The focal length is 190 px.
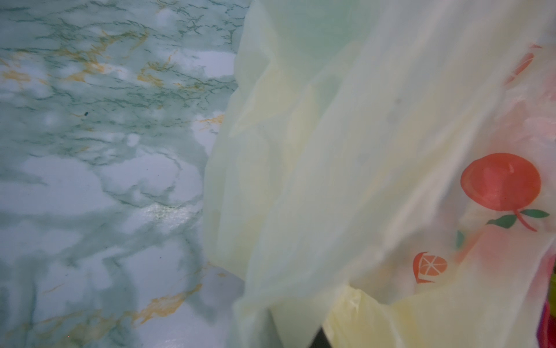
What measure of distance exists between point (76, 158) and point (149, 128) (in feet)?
0.14

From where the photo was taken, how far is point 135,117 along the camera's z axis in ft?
0.44

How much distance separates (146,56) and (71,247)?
0.12 m

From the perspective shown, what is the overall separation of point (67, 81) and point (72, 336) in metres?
0.14

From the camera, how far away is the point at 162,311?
0.12 m

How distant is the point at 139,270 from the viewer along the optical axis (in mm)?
119

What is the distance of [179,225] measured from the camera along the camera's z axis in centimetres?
13.0

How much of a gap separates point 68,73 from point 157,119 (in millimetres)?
60

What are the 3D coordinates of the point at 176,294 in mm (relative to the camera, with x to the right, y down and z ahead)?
(-70, 78, 122)

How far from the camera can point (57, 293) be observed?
10.8cm

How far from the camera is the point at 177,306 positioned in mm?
121

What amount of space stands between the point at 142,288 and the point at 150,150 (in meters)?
0.08

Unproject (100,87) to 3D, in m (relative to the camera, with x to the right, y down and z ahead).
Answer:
(-0.129, -0.048, 0.133)

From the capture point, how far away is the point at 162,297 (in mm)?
120

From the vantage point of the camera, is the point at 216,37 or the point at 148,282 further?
the point at 216,37

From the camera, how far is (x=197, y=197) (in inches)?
5.36

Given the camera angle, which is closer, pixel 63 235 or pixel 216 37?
pixel 63 235

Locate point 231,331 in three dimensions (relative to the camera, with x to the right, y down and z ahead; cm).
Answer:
(-3.7, 10.3, 12.6)

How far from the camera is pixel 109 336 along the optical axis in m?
0.11

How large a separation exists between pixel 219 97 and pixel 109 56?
0.08 meters

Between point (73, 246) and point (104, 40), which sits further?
point (104, 40)
